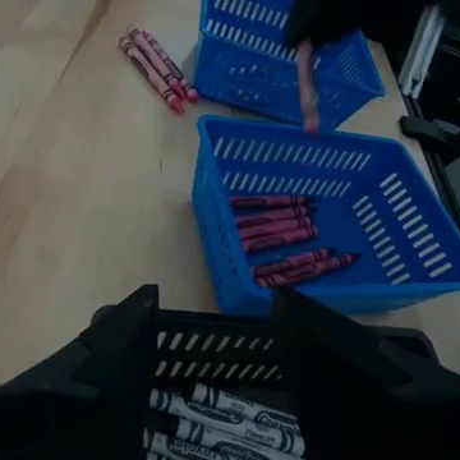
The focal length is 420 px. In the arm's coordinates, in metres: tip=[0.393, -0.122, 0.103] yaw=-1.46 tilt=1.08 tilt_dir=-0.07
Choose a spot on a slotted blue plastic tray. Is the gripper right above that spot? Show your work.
Slotted blue plastic tray: at (383, 219)
Spot straight below the gripper: (130, 419)
Error right in the picture ≈ 0.161 m
Error up in the picture ≈ 0.137 m
Picture right, in the arm's axes = (cos(yaw), sin(yaw)) = (cos(-1.46), sin(-1.46)) = (0.111, -0.994)
Picture up, in the arm's axes = (-sin(yaw), cos(yaw)) = (0.994, 0.111)
Move = error right * picture right + error up * picture up = 0.161 * (0.111, -0.994) + 0.137 * (0.994, 0.111) = (0.154, -0.145) m
Target = tip + move = (0.393, -0.122) + (0.154, -0.145) = (0.547, -0.267) m
Distance to move = sqrt(0.154^2 + (-0.145)^2) = 0.212 m
Lined up (within 0.02 m)? 0.212 >= 0.02, so no
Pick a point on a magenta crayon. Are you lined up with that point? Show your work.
Magenta crayon: at (295, 261)
Spot straight below the gripper: (130, 419)
Error right in the picture ≈ 0.096 m
Error up in the picture ≈ 0.099 m
Picture right, in the arm's axes = (cos(yaw), sin(yaw)) = (cos(-1.46), sin(-1.46)) = (0.111, -0.994)
Picture up, in the arm's axes = (-sin(yaw), cos(yaw)) = (0.994, 0.111)
Move = error right * picture right + error up * picture up = 0.096 * (0.111, -0.994) + 0.099 * (0.994, 0.111) = (0.109, -0.084) m
Target = tip + move = (0.393, -0.122) + (0.109, -0.084) = (0.502, -0.206) m
Distance to move = sqrt(0.109^2 + (-0.084)^2) = 0.138 m
Lined up (within 0.02 m)? 0.138 >= 0.02, so no
